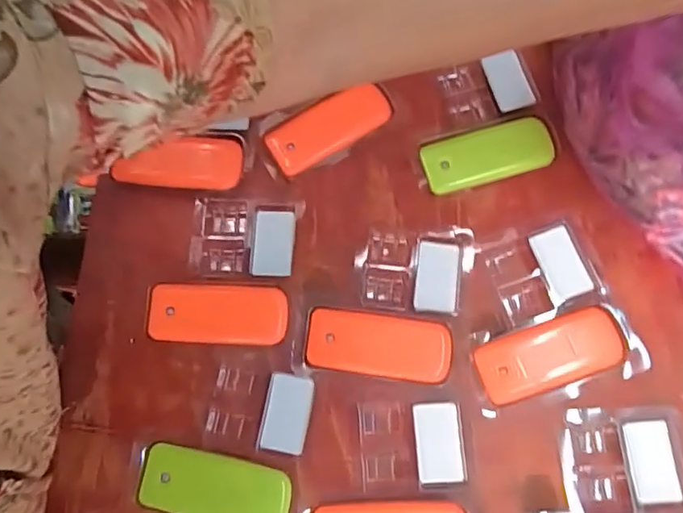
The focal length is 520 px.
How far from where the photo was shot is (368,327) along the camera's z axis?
1.309ft

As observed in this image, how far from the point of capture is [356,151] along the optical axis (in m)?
0.434

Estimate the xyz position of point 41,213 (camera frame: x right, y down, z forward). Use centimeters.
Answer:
(-13.0, -1.9, 21.8)

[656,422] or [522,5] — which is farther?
[656,422]

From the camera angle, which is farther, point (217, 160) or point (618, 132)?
point (217, 160)

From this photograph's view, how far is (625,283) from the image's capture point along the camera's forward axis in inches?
16.92

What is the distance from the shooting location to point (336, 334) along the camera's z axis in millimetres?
396

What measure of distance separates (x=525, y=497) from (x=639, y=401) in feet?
0.370

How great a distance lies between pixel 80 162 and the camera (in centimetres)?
20.7

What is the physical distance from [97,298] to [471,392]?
0.296 metres

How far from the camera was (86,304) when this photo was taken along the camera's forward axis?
1.332 ft

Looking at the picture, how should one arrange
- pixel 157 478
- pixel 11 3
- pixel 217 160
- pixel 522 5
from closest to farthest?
pixel 11 3
pixel 522 5
pixel 157 478
pixel 217 160

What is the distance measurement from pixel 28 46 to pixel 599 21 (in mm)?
256

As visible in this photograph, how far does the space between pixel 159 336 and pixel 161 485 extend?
0.105 m

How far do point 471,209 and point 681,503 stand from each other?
249 mm

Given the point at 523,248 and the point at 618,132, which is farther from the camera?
the point at 523,248

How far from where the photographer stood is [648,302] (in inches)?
16.85

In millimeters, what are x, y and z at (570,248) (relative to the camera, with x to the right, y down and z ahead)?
(176, -7, 420)

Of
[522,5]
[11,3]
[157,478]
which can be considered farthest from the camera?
[157,478]

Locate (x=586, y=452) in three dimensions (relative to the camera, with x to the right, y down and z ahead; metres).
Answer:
(0.174, 0.139, 0.388)

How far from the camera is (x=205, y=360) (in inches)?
15.68

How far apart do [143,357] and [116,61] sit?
0.273 metres

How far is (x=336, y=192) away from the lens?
0.435m
